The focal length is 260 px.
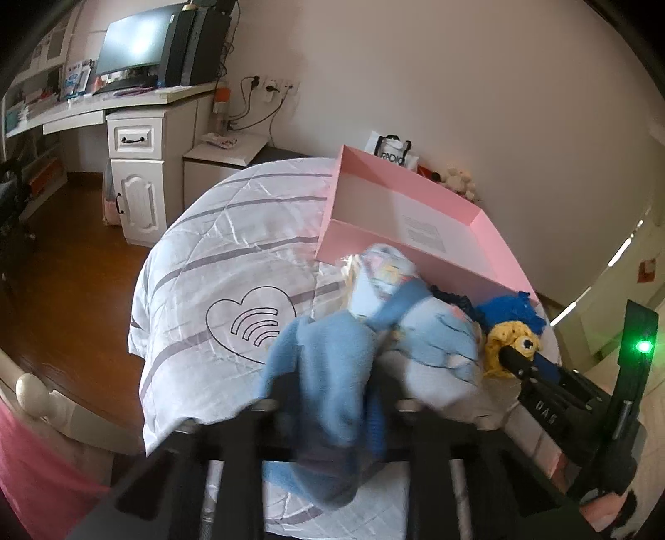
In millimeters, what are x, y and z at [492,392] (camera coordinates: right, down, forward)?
(155, 100, 215)

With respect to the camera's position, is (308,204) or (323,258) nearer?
(323,258)

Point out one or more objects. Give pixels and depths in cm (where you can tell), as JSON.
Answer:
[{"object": "light blue fleece cloth", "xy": [328, 374], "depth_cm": 10.0}, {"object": "striped white bedspread", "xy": [233, 266], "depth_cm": 22.9}, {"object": "pale blue cartoon-print garment", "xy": [420, 332]}, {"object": "monitor", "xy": [133, 42]}, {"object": "open pink box", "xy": [416, 241]}]

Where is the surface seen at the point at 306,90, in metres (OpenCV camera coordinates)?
(-0.169, -1.099, 1.108)

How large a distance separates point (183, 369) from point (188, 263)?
0.352ft

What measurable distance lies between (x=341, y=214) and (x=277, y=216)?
85mm

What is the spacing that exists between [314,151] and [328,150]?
0.090m

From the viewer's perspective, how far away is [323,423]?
0.089 m

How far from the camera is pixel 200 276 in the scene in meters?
0.213

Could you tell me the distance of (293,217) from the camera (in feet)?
0.994

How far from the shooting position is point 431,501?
0.139ft

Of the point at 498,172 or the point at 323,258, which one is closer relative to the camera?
the point at 323,258

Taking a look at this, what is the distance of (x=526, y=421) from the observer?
19.4 cm

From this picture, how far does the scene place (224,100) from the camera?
1.032 meters

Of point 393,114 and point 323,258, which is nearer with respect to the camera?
point 323,258

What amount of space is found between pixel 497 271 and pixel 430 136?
4.377 ft

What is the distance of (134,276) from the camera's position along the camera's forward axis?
3.299ft

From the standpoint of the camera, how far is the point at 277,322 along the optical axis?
209mm
